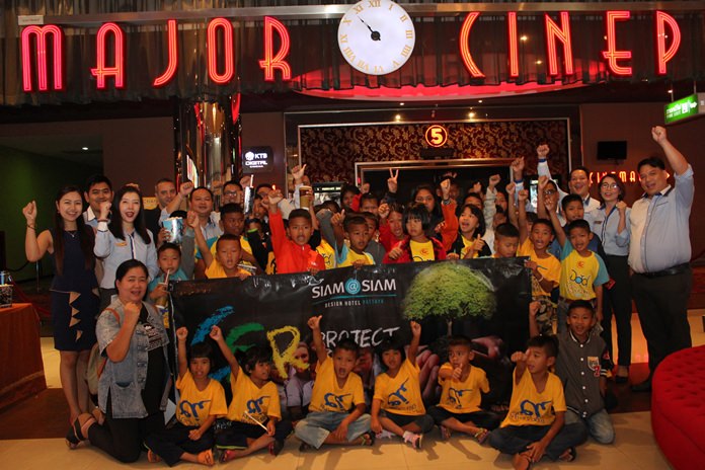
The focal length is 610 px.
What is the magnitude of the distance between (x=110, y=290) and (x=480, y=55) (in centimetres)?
441

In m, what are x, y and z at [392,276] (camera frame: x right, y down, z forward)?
(0.27, 0.28, 4.10)

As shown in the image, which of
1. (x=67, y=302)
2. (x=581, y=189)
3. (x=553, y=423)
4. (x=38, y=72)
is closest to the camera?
(x=553, y=423)

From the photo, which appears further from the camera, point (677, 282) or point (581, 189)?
point (581, 189)

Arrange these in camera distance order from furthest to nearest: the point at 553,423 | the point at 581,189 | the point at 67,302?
1. the point at 581,189
2. the point at 67,302
3. the point at 553,423

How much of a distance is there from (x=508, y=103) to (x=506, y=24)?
4439 mm

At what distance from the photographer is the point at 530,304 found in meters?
4.07

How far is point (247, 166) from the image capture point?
10.5 metres

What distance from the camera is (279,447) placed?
3664mm

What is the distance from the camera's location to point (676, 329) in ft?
14.3

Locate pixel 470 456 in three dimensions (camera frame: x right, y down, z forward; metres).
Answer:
(0.68, 1.27, 3.49)

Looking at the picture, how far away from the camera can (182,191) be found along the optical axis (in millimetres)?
4969

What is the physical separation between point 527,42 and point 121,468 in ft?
18.1

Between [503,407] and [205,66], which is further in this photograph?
[205,66]

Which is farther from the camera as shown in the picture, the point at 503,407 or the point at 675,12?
the point at 675,12

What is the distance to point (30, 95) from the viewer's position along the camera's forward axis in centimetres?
631

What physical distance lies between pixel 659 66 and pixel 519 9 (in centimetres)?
163

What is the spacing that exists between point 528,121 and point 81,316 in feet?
28.9

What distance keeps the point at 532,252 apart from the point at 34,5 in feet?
19.1

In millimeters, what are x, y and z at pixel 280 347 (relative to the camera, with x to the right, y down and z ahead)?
(-476, 742, 3996)

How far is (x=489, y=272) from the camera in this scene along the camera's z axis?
4109mm

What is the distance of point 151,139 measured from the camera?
36.0 ft

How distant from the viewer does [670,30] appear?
650 cm
